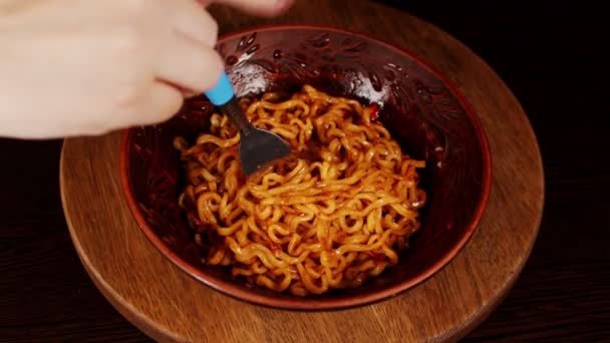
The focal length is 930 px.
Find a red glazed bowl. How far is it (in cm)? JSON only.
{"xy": [334, 74], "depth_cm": 48.4}
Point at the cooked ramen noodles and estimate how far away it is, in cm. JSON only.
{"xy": [302, 196], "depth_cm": 44.2}
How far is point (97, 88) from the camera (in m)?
0.317
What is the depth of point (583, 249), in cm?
48.9
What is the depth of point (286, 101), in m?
0.479
